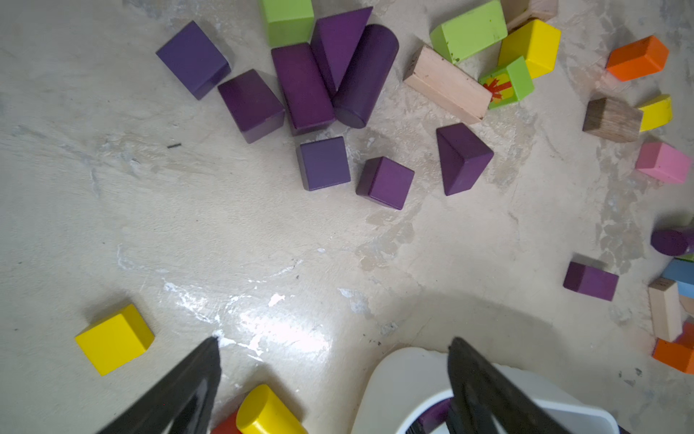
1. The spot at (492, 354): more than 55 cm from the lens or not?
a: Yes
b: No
b: No
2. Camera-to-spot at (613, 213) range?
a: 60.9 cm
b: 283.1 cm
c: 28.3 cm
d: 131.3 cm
c: 28.3 cm
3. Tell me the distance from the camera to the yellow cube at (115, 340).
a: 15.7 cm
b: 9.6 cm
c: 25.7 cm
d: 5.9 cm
a: 15.7 cm
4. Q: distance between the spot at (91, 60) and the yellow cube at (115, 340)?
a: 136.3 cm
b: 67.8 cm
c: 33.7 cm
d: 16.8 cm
d: 16.8 cm
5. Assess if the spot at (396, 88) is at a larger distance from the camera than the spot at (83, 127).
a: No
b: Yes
b: Yes
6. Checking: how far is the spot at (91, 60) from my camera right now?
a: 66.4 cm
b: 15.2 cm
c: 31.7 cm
b: 15.2 cm
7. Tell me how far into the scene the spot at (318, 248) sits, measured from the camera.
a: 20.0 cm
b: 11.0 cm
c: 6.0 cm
a: 20.0 cm
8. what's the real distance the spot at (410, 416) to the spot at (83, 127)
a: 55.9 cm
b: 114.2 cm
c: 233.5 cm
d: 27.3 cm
d: 27.3 cm
